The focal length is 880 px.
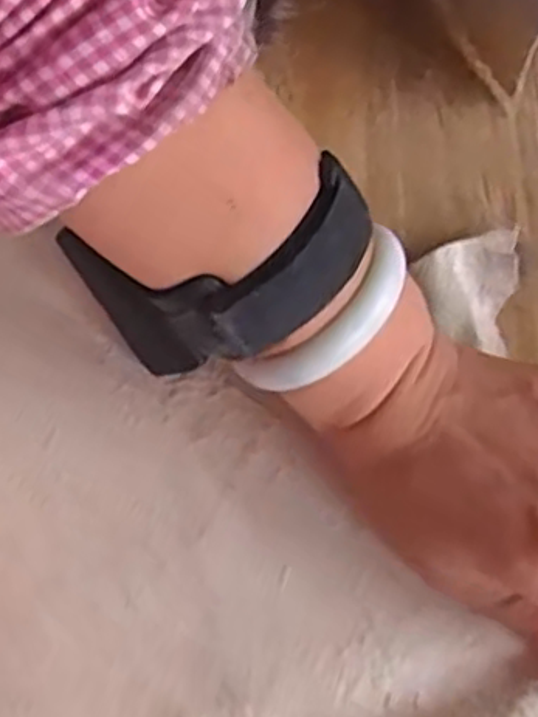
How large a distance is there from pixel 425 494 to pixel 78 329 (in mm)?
145

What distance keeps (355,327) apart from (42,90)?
0.416 ft

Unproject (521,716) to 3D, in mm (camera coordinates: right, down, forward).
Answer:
(79, 110, 314)

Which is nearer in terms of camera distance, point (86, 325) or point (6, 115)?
point (6, 115)

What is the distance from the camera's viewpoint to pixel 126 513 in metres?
0.327

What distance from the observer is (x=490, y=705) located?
12.38 inches

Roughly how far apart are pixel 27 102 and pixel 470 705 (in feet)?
0.778

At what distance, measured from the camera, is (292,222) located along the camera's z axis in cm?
26.2

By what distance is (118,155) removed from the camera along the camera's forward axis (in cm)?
21.1

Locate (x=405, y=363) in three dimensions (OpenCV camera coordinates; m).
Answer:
(0.045, 0.000, 0.304)

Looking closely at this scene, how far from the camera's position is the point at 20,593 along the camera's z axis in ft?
1.023

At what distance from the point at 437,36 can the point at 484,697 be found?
0.291m

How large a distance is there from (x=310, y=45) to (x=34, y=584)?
0.273 meters

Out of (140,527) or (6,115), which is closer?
(6,115)

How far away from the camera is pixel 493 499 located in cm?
29.2

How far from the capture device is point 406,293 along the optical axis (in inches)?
12.06

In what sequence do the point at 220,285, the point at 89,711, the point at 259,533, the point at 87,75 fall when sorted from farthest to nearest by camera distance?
the point at 259,533 → the point at 89,711 → the point at 220,285 → the point at 87,75

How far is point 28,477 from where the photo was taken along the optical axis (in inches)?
12.93

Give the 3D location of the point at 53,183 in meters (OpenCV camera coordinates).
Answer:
(-0.053, -0.043, 0.211)

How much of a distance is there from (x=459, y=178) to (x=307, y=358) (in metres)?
0.167

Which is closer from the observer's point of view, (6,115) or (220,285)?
(6,115)

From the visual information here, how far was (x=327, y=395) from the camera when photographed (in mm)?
305

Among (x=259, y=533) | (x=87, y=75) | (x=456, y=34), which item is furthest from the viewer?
(x=456, y=34)
